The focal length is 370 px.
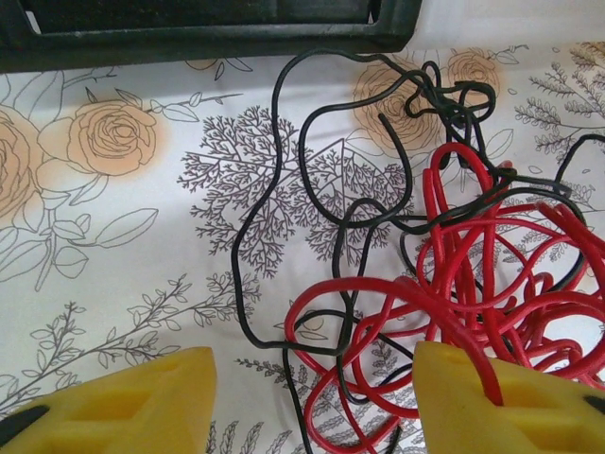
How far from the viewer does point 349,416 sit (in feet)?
0.40

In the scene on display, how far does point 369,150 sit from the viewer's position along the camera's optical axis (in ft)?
0.47

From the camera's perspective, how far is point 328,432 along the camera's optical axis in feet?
0.40

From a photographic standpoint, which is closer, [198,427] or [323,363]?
[198,427]

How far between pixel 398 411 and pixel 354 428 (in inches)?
0.61

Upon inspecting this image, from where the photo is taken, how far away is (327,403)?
0.406 ft

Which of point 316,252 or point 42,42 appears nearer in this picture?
point 42,42

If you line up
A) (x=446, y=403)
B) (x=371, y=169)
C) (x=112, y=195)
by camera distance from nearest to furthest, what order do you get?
(x=446, y=403)
(x=112, y=195)
(x=371, y=169)

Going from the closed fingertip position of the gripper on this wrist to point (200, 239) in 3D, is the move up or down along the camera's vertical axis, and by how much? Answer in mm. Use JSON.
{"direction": "up", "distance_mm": 30}

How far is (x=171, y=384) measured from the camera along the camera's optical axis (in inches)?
2.83

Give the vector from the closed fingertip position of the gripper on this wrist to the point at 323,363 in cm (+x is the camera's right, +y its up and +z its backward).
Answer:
(0.4, -1.2, -3.1)

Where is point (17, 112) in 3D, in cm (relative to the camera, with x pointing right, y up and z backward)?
(-9.0, 3.6, -11.3)

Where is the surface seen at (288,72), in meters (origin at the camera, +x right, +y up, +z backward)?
(-0.006, 0.058, -0.138)

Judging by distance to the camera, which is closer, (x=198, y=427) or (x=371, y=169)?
(x=198, y=427)

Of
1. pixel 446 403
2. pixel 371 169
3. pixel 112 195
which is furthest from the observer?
pixel 371 169

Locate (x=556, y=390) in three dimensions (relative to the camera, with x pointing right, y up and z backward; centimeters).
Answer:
(4.5, -2.9, -6.6)

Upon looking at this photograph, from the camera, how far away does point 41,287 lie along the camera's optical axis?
0.11 metres

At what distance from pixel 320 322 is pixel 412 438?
53mm

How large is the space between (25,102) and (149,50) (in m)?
0.05

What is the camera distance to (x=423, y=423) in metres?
0.09

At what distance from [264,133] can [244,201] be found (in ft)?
0.09

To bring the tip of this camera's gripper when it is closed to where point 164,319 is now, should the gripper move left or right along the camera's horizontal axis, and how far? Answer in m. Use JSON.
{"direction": "left", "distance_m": 0.046}

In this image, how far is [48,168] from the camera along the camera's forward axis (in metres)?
0.11

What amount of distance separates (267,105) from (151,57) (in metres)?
0.04

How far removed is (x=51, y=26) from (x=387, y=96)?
11.1 cm

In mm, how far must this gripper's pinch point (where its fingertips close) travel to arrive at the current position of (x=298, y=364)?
32

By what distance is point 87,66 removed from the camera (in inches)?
3.84
